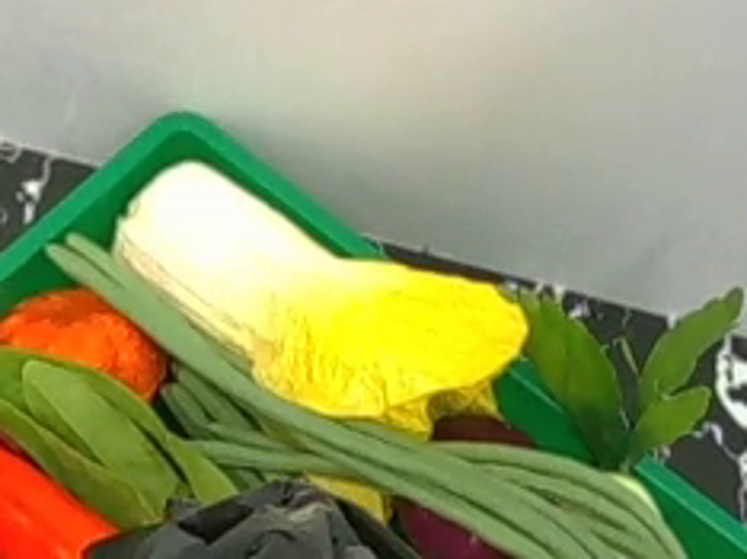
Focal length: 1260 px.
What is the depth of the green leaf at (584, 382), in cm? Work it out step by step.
Actual span ~ 7.9 cm
Edge pixels: (529, 299), (625, 443)
Apparent span = sqrt((625 - 529)**2 + (443 - 299)**2) = 173 px
Distance from the camera = focal length * actual span / apparent span = 1260 * 7.9 / 173 = 57.5 cm
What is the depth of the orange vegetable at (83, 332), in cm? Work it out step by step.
Actual span ~ 7.0 cm
Edge pixels: (18, 309), (166, 361)
Apparent span = sqrt((166 - 18)**2 + (361 - 309)**2) = 157 px
Distance from the camera = focal length * actual span / apparent span = 1260 * 7.0 / 157 = 56.2 cm
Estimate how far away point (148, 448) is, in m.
0.519
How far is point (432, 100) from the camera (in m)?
0.579
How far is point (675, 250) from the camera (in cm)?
64.4
